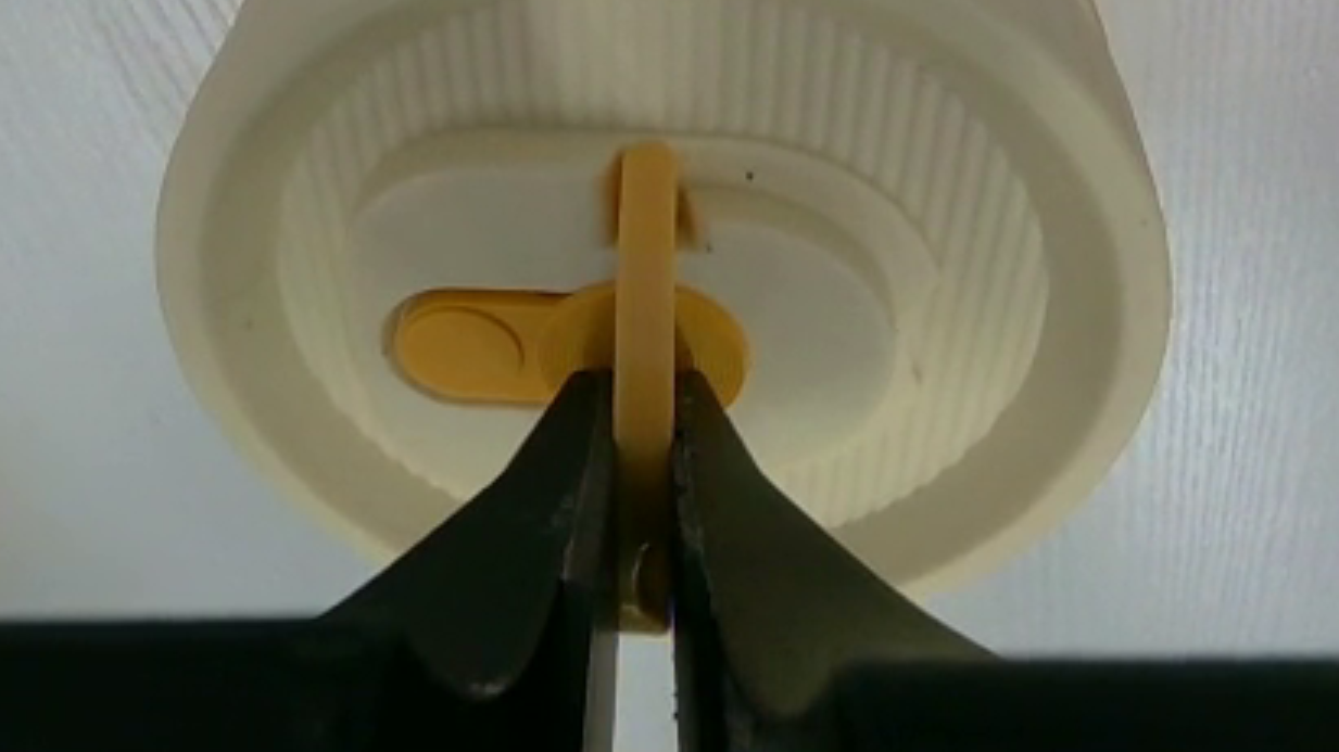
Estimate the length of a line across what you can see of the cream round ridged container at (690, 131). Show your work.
True size: about 9.8 cm
Edges: (197, 98), (1146, 162)
Apparent size = sqrt((1146 - 197)^2 + (162 - 98)^2) = 951 px
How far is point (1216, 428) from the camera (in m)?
0.249
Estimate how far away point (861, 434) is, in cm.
15.7
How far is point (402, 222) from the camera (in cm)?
13.9
